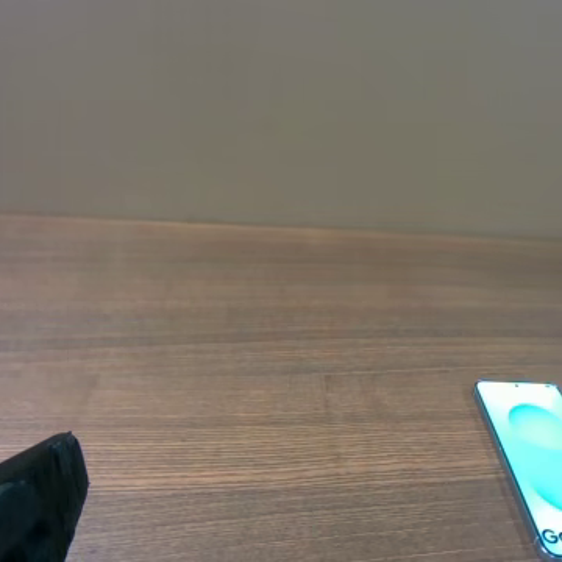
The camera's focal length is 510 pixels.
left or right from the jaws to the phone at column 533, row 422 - right
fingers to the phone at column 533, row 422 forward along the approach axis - 21 centimetres
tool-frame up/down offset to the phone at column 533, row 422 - 18 centimetres down
